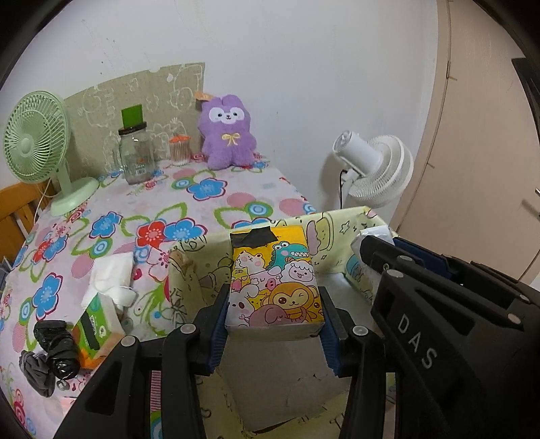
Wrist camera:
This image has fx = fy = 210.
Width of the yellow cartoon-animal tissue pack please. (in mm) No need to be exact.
Around 45 mm.

